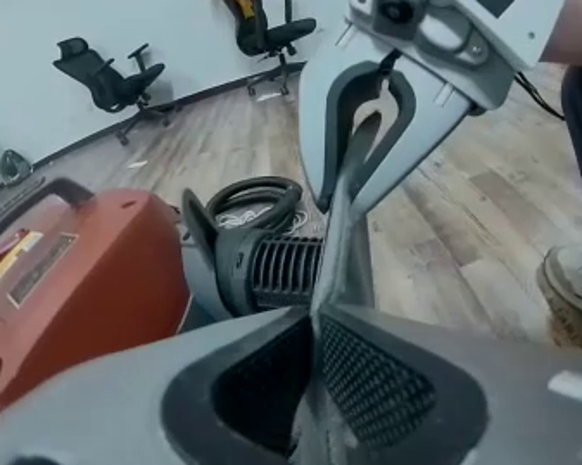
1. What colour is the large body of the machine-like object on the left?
Red or orange-red
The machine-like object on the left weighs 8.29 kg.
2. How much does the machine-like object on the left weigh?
It weighs 8.29 kg.
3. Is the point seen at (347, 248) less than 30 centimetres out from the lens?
Yep
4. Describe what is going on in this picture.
Two grey grippers with black pads are holding a thin, flat grey piece above a wood-look floor. A red machine-like object with a dark handle sits on the left, near a ribbed black part and a coiled black hose or cable. Office chairs stand by a pale wall in the background, and part of a person's shoe shows at the right edge.
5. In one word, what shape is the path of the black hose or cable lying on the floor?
Coiled
